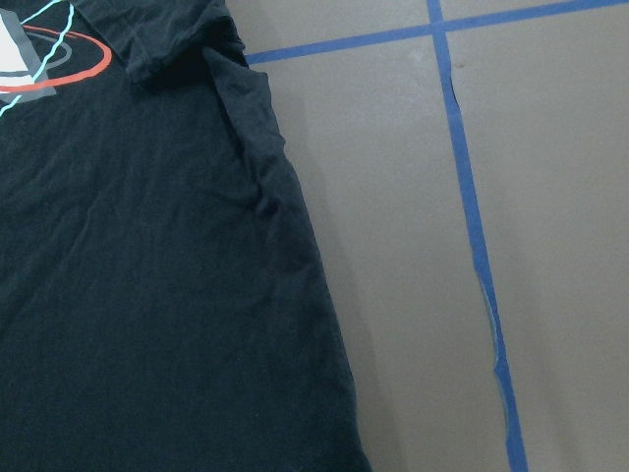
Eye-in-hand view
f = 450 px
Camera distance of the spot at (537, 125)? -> 31.7cm
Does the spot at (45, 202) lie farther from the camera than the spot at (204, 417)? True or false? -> true
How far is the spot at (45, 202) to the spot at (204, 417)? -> 21.0cm
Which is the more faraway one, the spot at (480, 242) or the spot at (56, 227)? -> the spot at (56, 227)
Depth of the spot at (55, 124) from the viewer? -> 37.5cm
